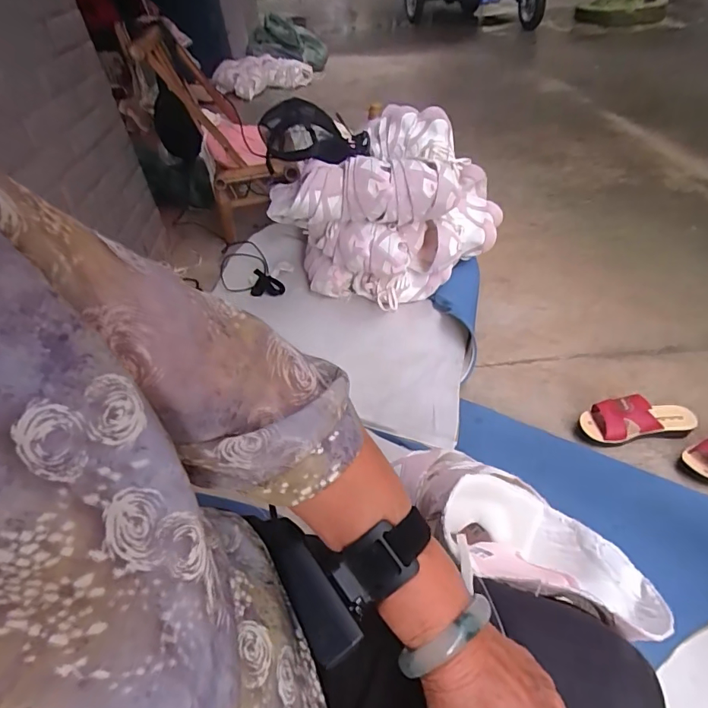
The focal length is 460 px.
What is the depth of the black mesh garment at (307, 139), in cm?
113.5
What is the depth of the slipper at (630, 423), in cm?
91.8
